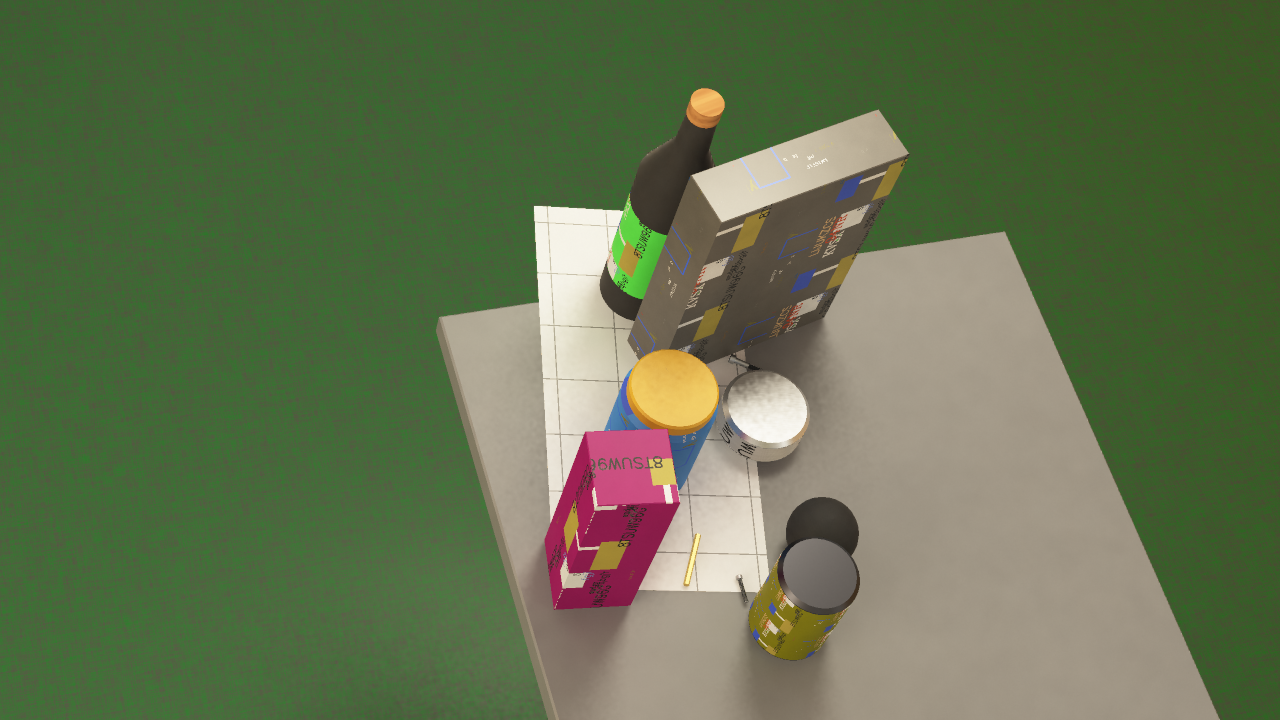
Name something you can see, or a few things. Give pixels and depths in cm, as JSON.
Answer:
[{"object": "ball", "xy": [824, 522], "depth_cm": 190.2}, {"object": "bottle", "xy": [657, 204], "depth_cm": 189.1}]

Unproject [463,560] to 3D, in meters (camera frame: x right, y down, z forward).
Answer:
(-0.226, 0.257, 2.707)

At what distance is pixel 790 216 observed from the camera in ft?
6.050

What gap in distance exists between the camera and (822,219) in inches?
74.23

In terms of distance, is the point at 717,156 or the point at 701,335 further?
the point at 717,156

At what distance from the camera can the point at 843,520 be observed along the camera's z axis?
1.908m

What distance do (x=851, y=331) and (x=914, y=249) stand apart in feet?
0.426

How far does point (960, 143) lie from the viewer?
3.229 m

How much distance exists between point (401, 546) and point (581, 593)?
88.5cm

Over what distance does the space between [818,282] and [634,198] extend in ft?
0.686

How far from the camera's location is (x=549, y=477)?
1.943m

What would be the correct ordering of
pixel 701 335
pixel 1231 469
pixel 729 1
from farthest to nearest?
1. pixel 729 1
2. pixel 1231 469
3. pixel 701 335

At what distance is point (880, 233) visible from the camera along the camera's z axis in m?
3.110

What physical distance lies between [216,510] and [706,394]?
1.027 m

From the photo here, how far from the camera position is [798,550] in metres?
1.830

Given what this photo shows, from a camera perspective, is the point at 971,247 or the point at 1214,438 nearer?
the point at 971,247

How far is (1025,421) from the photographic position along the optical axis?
2.082 metres

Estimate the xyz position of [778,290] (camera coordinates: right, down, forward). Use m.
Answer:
(0.129, -0.065, 1.974)
